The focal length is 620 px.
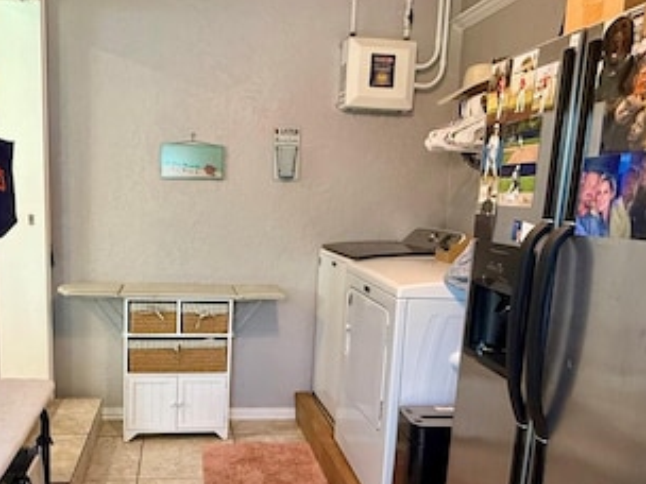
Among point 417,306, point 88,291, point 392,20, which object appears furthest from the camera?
point 392,20

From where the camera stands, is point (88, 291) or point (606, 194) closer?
point (606, 194)

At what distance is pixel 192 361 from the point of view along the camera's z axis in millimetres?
3374

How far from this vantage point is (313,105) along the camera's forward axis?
12.3 feet

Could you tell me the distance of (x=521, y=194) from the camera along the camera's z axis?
158 cm

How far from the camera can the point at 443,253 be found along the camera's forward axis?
10.6 ft

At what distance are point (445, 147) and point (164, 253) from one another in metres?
1.66

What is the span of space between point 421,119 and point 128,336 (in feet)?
7.04

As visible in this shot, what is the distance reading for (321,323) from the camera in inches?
147

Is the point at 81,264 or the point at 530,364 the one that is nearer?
the point at 530,364

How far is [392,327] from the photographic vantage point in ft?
7.91

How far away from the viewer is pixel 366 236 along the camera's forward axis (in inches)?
153

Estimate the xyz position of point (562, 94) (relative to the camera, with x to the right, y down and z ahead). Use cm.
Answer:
(49, -30, 144)

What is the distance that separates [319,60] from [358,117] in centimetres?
39

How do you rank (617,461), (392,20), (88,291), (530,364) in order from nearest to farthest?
(617,461) → (530,364) → (88,291) → (392,20)

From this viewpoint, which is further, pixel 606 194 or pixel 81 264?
pixel 81 264

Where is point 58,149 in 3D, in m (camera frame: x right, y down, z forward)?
(-1.50, -0.51, 3.42)

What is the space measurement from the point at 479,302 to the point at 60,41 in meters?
2.79

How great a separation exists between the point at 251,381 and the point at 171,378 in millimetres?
617

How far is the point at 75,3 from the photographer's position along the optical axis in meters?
3.43

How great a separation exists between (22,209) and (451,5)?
2.69m

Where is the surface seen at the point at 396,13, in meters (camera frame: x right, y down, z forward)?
(0.39, -1.28, 3.84)

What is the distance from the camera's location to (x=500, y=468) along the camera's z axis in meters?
1.53
